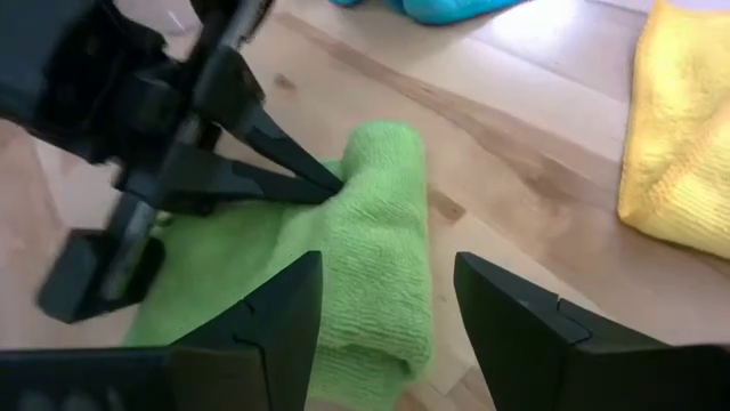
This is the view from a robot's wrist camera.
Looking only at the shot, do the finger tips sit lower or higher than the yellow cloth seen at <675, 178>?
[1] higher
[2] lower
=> 2
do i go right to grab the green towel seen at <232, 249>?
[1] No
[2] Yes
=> 1
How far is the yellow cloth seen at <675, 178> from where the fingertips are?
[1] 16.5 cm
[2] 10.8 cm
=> 2
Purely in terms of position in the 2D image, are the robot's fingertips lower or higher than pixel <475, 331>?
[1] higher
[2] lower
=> 1
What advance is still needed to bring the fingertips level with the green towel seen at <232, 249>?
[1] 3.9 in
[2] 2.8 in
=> 2
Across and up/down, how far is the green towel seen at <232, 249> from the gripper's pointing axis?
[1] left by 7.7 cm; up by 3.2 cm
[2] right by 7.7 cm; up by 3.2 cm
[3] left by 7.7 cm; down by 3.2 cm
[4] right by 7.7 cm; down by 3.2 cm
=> 3
